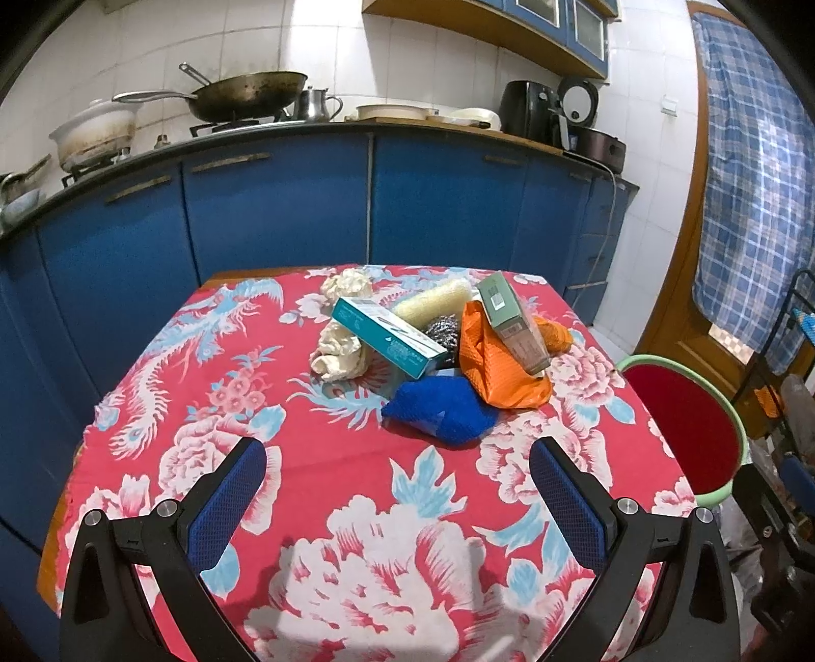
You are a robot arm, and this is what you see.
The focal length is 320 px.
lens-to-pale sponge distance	0.297 m.
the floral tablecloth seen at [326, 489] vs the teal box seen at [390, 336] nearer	The floral tablecloth.
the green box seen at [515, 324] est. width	0.027 m.
